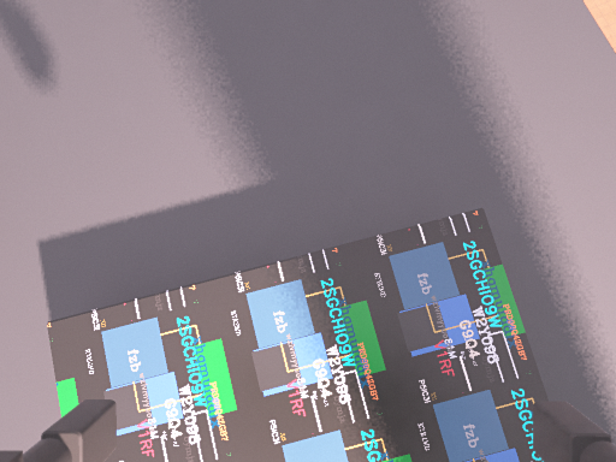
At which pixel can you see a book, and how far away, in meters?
(319, 357), 0.231 meters

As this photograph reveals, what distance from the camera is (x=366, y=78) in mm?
292

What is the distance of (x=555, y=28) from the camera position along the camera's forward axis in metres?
0.295

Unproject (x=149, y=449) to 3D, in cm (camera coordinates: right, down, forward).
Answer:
(-6.5, 8.9, 22.5)

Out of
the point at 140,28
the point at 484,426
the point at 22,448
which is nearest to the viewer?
the point at 484,426

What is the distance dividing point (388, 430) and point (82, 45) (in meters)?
0.252

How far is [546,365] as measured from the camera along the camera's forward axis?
26.0 centimetres

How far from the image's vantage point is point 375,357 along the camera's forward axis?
0.230 metres

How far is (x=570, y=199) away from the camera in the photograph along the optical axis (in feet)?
0.904

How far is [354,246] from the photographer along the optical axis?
0.240 meters

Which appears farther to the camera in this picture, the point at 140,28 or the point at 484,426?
the point at 140,28

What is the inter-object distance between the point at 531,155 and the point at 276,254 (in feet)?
0.457

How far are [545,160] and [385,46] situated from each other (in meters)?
0.103

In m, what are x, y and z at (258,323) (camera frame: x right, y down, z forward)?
(-0.021, 0.039, 0.234)

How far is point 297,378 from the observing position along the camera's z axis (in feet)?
0.752

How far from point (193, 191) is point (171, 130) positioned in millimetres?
36

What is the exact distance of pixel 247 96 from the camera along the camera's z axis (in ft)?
0.958
